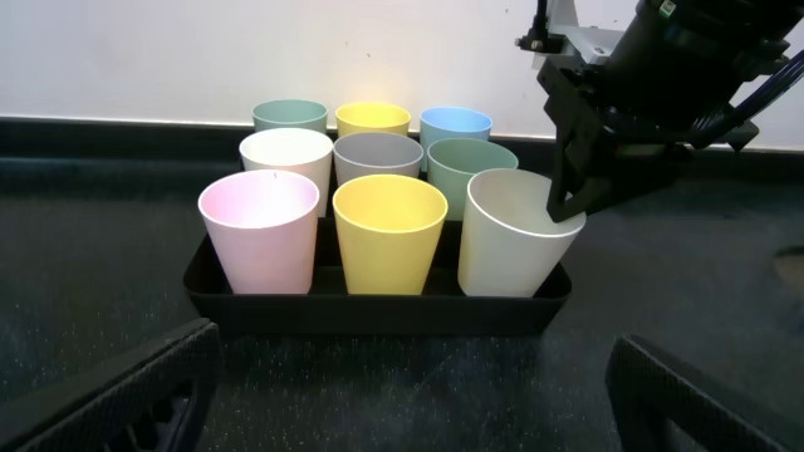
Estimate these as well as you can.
<question>To turn away from the pink cup @ (x=258, y=205), should the wrist camera pan left or right?</question>
<answer>right</answer>
<question>A laser rangefinder at the camera fires one pulse that strikes both the pink cup @ (x=258, y=205) and the blue cup @ (x=445, y=117). Does the reflection off the pink cup @ (x=258, y=205) come back later?</question>
<answer>no</answer>
<question>Seen from the camera, does reaching the blue cup @ (x=445, y=117) from its left put the hand between the pink cup @ (x=258, y=205) and the blue cup @ (x=445, y=117)?</question>
<answer>yes</answer>
<question>Counting the white cup @ (x=515, y=244) and the yellow cup @ (x=390, y=205), how many lie further left in the image than the yellow cup @ (x=390, y=205): one or none?</question>
<answer>none</answer>
<question>If paint floods the photo upward from the bottom, does the yellow cup @ (x=390, y=205) stay clear of it longer than the blue cup @ (x=445, y=117)?</question>
<answer>no</answer>
<question>Treated as a south-up map, would the white cup @ (x=515, y=244) lie to the south of the blue cup @ (x=445, y=117)?</question>
<answer>no</answer>
